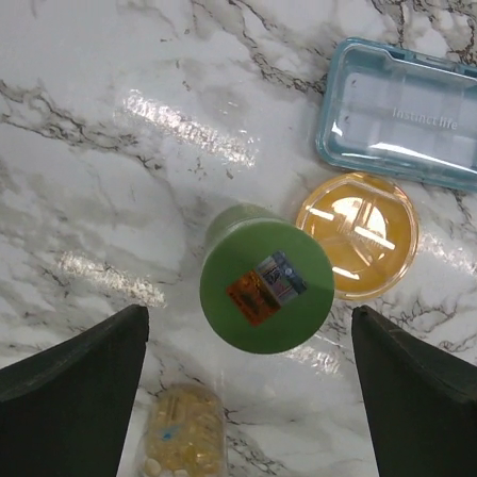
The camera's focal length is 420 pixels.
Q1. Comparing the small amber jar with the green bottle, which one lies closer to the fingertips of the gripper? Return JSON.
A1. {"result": "green bottle"}

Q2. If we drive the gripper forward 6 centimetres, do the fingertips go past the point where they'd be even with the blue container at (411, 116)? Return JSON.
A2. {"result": false}

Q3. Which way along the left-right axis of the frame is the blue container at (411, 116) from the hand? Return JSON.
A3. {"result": "right"}

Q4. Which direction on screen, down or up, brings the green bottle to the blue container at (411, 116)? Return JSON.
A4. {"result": "up"}

